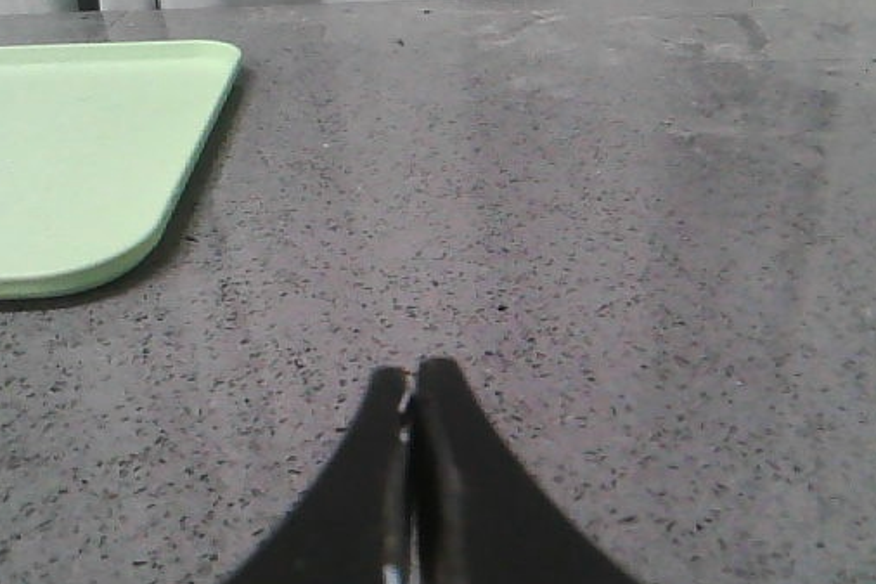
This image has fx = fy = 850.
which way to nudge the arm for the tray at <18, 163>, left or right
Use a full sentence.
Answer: The tray at <18, 163> is positioned to the gripper's left.
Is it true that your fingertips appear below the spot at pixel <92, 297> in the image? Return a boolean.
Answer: True.
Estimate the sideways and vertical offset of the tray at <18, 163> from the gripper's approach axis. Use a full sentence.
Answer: To center the tray at <18, 163> on the tool axis, the gripper moves 183 millimetres to the left and 52 millimetres down.
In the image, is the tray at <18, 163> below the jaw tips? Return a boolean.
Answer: False.
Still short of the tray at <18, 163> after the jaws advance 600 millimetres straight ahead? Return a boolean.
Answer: false
